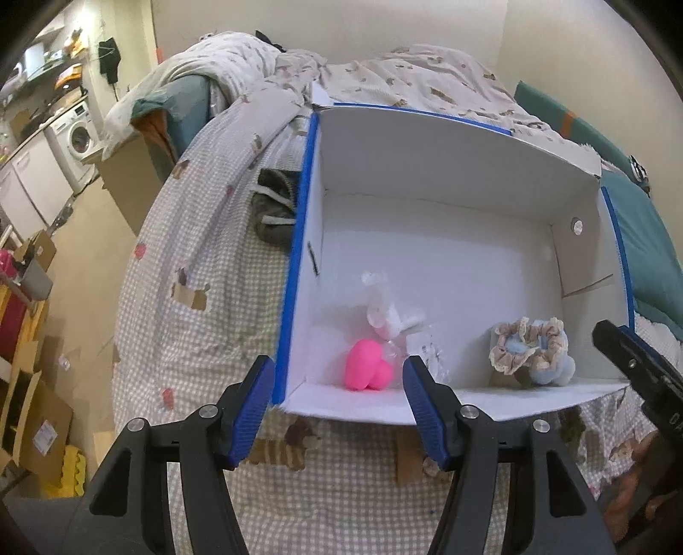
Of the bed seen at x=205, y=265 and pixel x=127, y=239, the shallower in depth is the bed seen at x=205, y=265.
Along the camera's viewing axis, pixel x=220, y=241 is 12 inches out.
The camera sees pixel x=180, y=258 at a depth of 11 inches.
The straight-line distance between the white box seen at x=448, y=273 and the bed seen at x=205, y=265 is 11 inches.
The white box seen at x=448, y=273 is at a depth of 11 inches.
